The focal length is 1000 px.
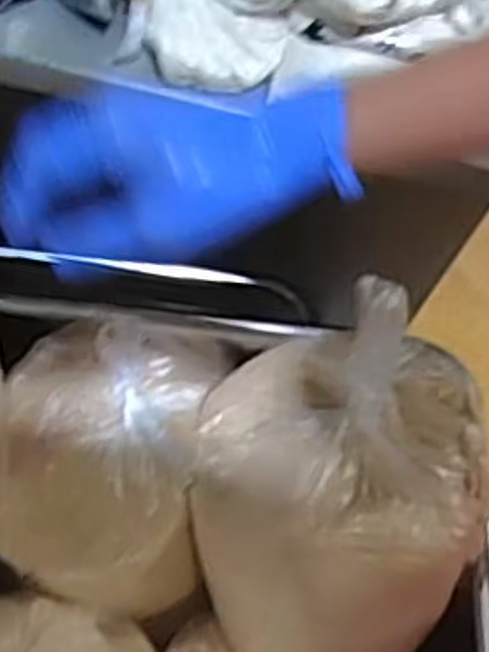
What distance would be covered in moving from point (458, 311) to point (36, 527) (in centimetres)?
107.5

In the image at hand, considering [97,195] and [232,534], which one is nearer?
[97,195]

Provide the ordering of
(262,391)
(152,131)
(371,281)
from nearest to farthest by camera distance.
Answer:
(152,131), (371,281), (262,391)

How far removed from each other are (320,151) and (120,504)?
16.93 inches

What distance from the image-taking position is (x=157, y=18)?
618mm

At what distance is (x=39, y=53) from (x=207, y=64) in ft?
0.36

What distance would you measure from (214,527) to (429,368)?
0.693ft

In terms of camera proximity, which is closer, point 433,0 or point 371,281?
point 433,0

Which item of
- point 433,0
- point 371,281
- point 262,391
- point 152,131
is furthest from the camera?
point 262,391

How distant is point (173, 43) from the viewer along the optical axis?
601 millimetres

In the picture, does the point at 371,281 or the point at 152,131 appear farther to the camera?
the point at 371,281

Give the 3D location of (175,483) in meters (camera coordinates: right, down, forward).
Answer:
(-0.057, 0.126, 0.811)

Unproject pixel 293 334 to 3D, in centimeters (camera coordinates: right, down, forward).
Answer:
(4.0, 0.7, 84.1)

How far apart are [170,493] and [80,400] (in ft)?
0.34

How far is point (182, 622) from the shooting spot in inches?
32.03

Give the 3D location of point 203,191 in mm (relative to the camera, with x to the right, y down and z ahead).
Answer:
(-19, -63, 462)

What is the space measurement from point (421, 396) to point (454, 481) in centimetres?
7.6

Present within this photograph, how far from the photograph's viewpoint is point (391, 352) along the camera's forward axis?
770mm

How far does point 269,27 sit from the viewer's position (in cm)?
62.5

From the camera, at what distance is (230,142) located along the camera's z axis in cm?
46.7

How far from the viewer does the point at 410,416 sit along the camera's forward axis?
0.79 meters

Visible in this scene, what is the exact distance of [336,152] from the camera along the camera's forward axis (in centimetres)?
45.7

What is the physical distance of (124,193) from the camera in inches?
18.22
